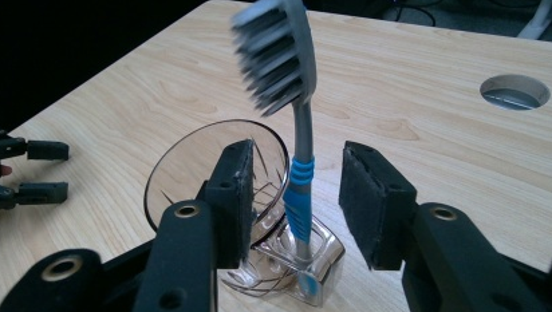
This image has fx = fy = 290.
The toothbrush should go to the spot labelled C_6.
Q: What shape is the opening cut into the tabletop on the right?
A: The opening in the tabletop is round.
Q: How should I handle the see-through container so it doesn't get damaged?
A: Grip gently and avoid knocking it.
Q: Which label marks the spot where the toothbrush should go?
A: The toothbrush should go to the spot labelled C_6.
Q: Which has the lower depth value, the spot at pixel (x=75, y=42) or the toothbrush @ (x=299, y=189)? Return JSON.
A: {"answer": "toothbrush @ (x=299, y=189)"}
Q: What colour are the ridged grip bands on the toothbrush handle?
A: Bright blue.
